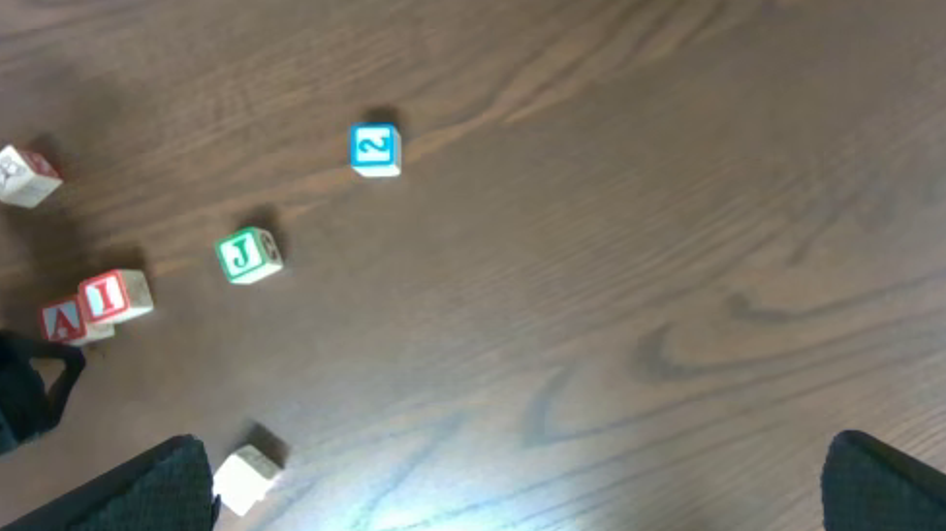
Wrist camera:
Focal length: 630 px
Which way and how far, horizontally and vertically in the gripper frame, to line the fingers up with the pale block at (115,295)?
Left: 27.0 cm; down: 13.4 cm.
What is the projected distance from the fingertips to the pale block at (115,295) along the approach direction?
About 30.2 cm.
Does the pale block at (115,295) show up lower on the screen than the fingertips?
No.
